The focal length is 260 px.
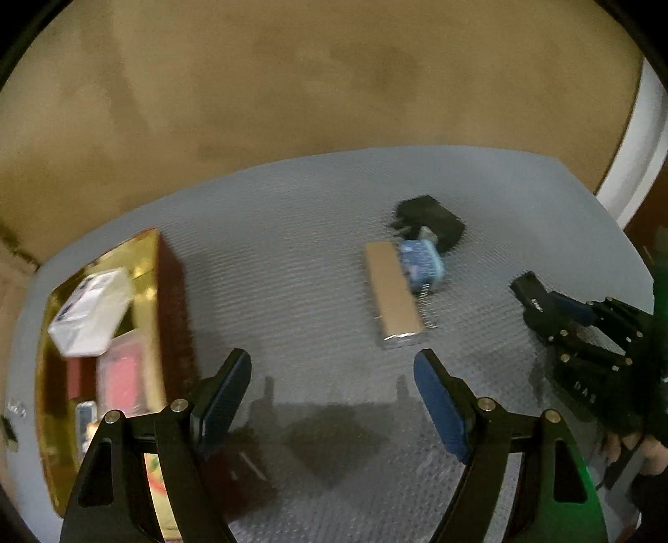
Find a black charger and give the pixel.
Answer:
(432, 222)

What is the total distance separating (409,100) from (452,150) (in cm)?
12.7

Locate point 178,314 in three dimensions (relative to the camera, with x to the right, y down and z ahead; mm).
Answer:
(-133, 30, 188)

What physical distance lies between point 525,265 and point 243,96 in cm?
39.9

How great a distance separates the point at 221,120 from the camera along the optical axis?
263mm

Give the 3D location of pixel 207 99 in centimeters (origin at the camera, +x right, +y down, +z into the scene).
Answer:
(-15.9, -22.6, 23.1)

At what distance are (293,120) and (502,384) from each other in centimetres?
38.5

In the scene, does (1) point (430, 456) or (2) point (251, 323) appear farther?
(2) point (251, 323)

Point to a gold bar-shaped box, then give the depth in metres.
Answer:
(393, 288), 0.197 metres

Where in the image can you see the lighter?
(532, 295)

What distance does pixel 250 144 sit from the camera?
12.18 inches

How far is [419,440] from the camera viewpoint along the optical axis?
0.15 meters

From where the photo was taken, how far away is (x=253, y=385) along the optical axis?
176mm

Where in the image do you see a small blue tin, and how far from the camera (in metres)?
(420, 261), 0.200 metres

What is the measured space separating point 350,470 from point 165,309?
181mm

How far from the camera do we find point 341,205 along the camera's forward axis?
28.4 centimetres

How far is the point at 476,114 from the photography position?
0.33 m

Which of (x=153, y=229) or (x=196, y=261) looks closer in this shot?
(x=153, y=229)

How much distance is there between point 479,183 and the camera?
0.32m

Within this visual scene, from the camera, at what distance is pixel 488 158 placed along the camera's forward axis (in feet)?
1.21

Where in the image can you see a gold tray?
(153, 267)

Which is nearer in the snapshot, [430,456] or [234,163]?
[430,456]
